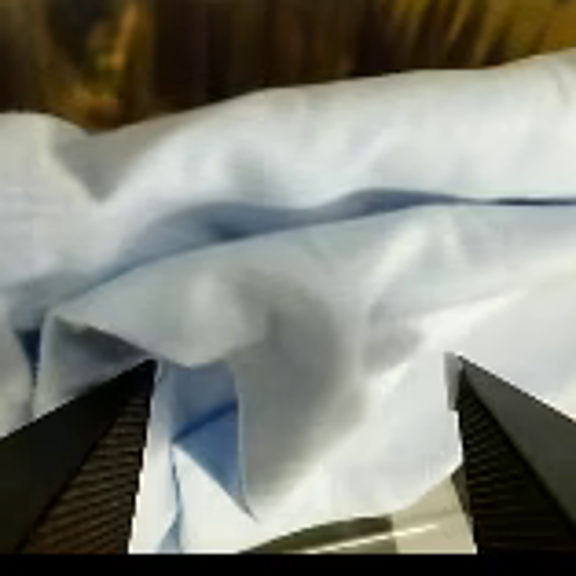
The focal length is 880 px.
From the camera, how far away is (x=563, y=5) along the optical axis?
0.195 m

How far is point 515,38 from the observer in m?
0.197

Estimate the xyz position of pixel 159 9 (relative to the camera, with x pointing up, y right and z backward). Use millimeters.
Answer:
(54, -25, -169)

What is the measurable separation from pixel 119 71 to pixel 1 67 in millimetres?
22

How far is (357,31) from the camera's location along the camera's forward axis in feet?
0.606

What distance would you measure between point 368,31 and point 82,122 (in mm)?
63

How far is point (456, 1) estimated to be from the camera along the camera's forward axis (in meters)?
0.186

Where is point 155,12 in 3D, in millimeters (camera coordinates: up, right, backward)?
(53, -26, -169)

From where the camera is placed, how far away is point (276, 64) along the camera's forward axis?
18.5 centimetres

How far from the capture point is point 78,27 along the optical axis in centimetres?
16.7

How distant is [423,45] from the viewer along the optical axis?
192 mm

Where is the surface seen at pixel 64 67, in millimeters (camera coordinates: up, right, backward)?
(43, -44, -172)

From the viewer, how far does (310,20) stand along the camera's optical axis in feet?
0.590

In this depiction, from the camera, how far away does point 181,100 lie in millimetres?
185

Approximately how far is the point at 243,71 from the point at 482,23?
0.178 feet

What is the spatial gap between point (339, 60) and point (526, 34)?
45 mm
